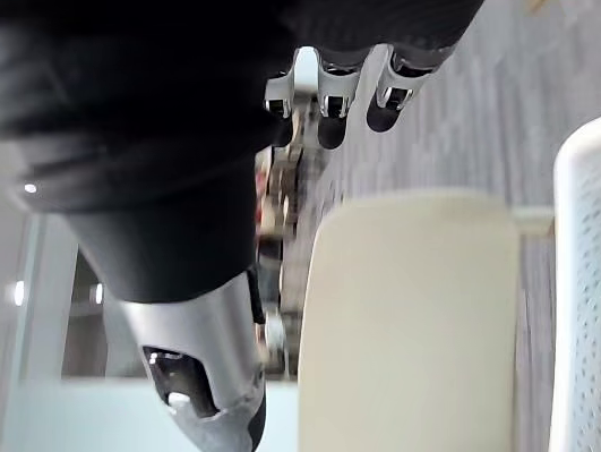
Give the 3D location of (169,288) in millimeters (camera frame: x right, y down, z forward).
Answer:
(-25, 12, 64)

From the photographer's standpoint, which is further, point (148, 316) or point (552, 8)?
point (552, 8)

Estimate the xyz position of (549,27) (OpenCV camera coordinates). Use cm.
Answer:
(70.3, -56.1, 100.6)

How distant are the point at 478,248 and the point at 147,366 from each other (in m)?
0.331

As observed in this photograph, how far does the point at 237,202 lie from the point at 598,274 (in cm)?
36.1

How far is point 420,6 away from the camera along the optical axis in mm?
71

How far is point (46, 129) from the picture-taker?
0.049 meters

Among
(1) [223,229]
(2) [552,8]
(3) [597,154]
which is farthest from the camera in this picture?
(2) [552,8]

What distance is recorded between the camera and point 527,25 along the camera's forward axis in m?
1.090

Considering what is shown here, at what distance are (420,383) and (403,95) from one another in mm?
301

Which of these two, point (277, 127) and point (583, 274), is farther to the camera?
point (583, 274)

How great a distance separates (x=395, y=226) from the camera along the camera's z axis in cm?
34.7

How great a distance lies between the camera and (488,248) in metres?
0.335

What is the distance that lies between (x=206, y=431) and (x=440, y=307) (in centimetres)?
31.4

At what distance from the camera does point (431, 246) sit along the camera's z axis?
0.342m

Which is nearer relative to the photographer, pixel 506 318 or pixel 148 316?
pixel 148 316

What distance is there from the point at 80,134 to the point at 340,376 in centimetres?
38.0

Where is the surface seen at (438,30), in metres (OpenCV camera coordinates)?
(0.031, -0.044, 0.079)

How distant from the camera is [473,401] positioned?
13.31 inches

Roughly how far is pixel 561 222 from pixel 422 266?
0.397 ft

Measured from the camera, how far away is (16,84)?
0.045m

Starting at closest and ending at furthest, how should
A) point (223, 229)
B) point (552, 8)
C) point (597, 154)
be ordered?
point (223, 229)
point (597, 154)
point (552, 8)

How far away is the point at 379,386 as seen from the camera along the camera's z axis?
1.180ft
